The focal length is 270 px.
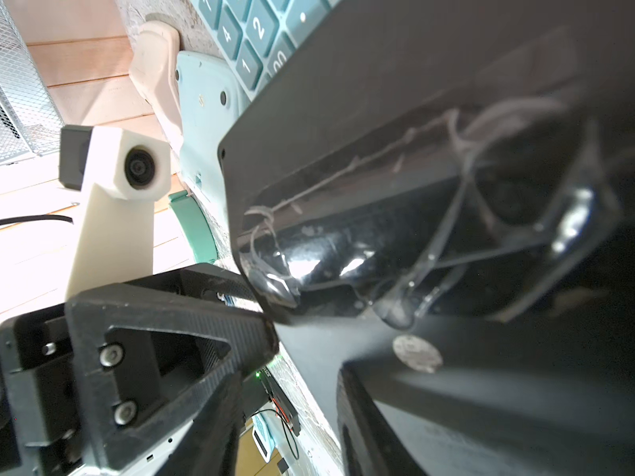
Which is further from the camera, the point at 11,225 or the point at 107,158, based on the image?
the point at 11,225

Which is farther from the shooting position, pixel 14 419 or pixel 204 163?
pixel 204 163

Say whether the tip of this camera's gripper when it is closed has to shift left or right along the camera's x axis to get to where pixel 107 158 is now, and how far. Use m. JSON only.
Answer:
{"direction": "left", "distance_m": 0.090}

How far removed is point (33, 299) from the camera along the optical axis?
0.468 metres

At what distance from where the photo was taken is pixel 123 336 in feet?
0.321

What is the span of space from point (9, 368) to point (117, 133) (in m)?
0.094

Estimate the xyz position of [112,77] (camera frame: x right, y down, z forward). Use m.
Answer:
(-0.357, -0.260, 0.424)

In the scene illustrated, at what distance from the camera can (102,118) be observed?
437 millimetres

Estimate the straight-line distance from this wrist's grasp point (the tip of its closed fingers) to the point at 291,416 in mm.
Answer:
417

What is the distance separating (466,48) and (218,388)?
98mm

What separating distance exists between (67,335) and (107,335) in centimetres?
2.4

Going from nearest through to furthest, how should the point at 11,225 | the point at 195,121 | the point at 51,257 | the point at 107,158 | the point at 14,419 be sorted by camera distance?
the point at 14,419, the point at 107,158, the point at 195,121, the point at 11,225, the point at 51,257

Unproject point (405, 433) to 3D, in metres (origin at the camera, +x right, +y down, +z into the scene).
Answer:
(0.028, 0.060, 0.092)

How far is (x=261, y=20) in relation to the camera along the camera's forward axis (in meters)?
0.105

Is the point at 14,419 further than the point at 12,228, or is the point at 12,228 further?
the point at 12,228

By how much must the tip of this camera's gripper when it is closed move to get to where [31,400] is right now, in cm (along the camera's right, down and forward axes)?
(-8.9, 0.2, -1.3)

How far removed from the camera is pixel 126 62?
1.408 ft

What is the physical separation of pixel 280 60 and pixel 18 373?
0.474 feet

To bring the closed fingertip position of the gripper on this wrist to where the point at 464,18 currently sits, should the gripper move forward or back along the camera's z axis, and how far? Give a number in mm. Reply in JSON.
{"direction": "back", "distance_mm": 47}

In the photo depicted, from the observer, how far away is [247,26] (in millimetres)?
113

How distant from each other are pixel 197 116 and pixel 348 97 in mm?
185

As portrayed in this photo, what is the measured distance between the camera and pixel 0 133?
32.6cm

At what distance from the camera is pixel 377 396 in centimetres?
9.3

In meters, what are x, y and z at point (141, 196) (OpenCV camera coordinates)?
(-0.093, -0.020, 0.131)

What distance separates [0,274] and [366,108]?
69.3 cm

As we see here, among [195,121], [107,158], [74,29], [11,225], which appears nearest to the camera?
[107,158]

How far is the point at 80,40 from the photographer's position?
0.383m
